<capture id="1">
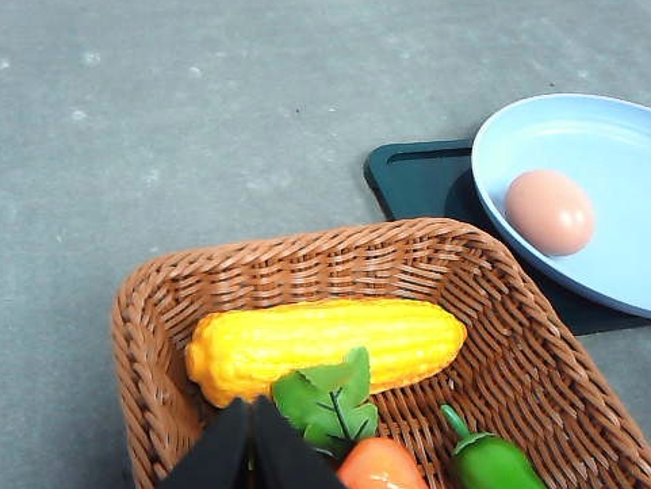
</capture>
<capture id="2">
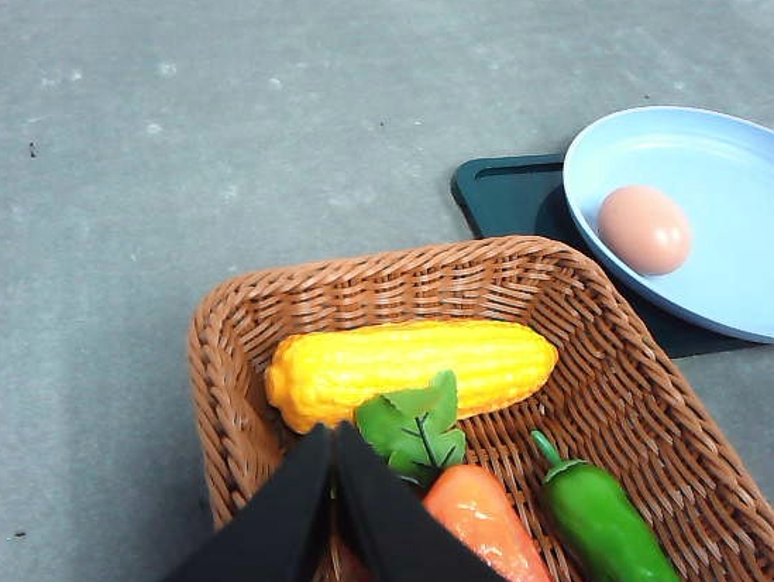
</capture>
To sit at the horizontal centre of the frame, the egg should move left.
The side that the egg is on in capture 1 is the right.
